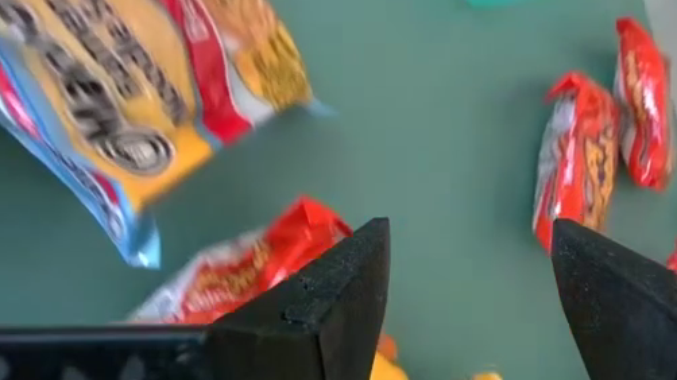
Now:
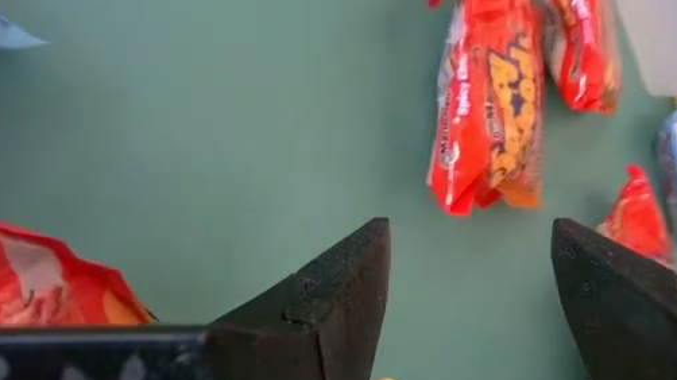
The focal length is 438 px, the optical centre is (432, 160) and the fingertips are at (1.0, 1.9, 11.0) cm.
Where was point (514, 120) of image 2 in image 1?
[599, 190]
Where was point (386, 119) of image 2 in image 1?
[501, 178]
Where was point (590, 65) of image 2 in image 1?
[654, 152]
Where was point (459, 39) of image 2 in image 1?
[568, 129]
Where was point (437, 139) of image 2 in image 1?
[543, 198]
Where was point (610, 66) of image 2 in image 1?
[669, 154]
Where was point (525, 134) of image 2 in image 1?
[605, 202]
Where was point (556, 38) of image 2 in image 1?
[628, 128]
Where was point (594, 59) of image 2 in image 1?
[658, 149]
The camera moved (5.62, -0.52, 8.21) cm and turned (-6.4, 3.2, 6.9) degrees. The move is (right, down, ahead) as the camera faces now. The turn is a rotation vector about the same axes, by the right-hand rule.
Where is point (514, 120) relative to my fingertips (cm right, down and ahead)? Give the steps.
Same point in image 1: (599, 190)
Lens distortion: small
With the camera's turn undone = (599, 190) rotated by (6.4, -3.2, -6.9) degrees = (571, 123)
Shift in x = 571 - 514 = 57 px
Pixels from centre = 571 - 432 = 139 px
Depth = (focal length * move right - pixels from centre * move ahead) / shift = (438 * 5.62 - 139 * 8.21) / 57 = (2461.56 - 1141.19) / 57 = 1320.37 / 57 = 23.2 cm
Right of the camera = (x - centre x) * depth / focal length = (514 - 432) * 23.2 / 438 = 4.3 cm
Down from the camera = (y - centre y) * depth / focal length = (120 - 160) * 23.2 / 438 = -2.1 cm
Offset = (right, down, depth) - fingertips = (4.3, -2.1, 23.2) - (1.0, 1.9, 11.0) = (3.3, -4.0, 12.2) cm
Between the fingers? no
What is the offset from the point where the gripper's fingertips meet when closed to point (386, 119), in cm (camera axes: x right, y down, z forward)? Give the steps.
Same point in image 1: (501, 178)
Lens distortion: small
With the camera's turn undone = (501, 178) rotated by (6.4, -3.2, -6.9) degrees = (475, 122)
Shift in x = 475 - 386 = 89 px
Pixels from centre = 475 - 432 = 43 px
Depth = (focal length * move right - pixels from centre * move ahead) / shift = (438 * 5.62 - 43 * 8.21) / 89 = (2461.56 - 353.03) / 89 = 2108.53 / 89 = 23.7 cm
Right of the camera = (x - centre x) * depth / focal length = (386 - 432) * 23.7 / 438 = -2.5 cm
Down from the camera = (y - centre y) * depth / focal length = (119 - 160) * 23.7 / 438 = -2.2 cm
Offset = (right, down, depth) - fingertips = (-2.5, -2.2, 23.7) - (1.0, 1.9, 11.0) = (-3.5, -4.1, 12.7) cm
Between the fingers? no
